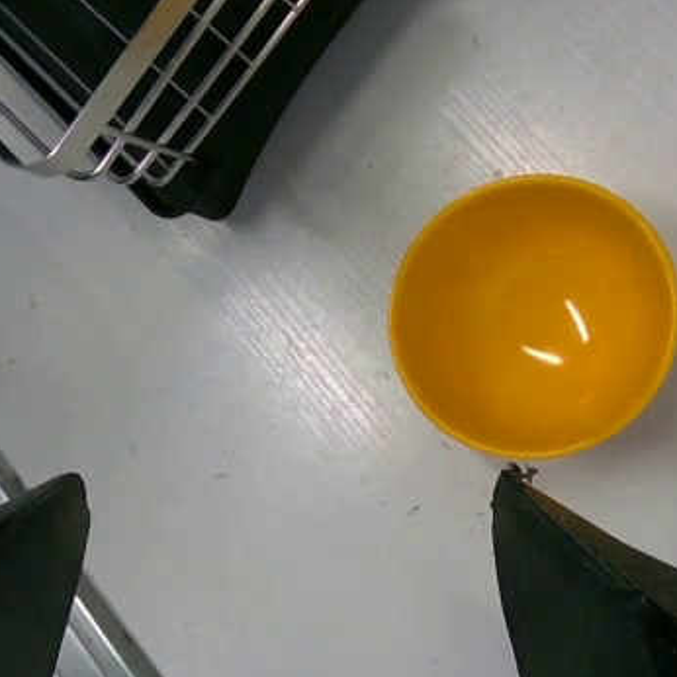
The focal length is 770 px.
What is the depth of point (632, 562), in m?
0.099
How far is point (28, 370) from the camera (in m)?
0.472
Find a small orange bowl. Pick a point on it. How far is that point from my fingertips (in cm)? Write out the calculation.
Where the fingertips would meet: at (286, 494), depth: about 14.9 cm
Small orange bowl: at (535, 314), depth: about 33.4 cm
Ahead = object depth - fingertip depth = 33.4 - 14.9 = 18.5 cm
Right of the fingertips: about 10.1 cm
Down from the fingertips: about -5.5 cm
Distance = sqrt(ahead^2 + right^2 + down^2) = sqrt(18.5^2 + 10.1^2 + (-5.5)^2) = 21.8 cm
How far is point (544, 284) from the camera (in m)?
0.331
